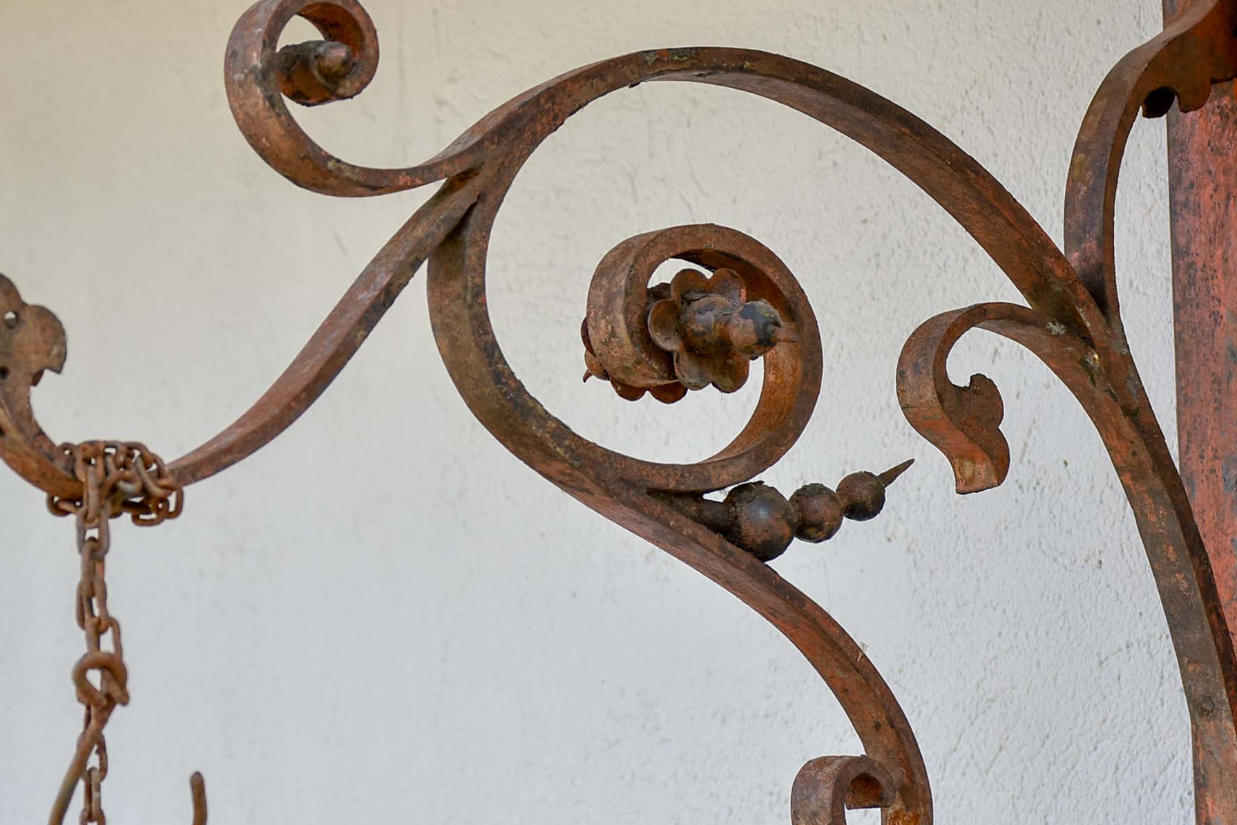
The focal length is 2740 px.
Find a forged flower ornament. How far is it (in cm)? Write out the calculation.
Location: (694, 338)
Endpoints: (586, 377), (775, 308)
Apparent size = sqrt((775 - 586)**2 + (377 - 308)**2) = 201 px
Actual size ~ 9.4 cm
Depth = focal length * actual size / apparent size = 2740 * 9.4 / 201 = 128.1 cm
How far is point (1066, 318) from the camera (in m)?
1.405
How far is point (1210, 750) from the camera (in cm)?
147.4
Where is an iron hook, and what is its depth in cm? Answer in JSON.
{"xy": [69, 795], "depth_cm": 136.7}
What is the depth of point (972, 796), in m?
1.770
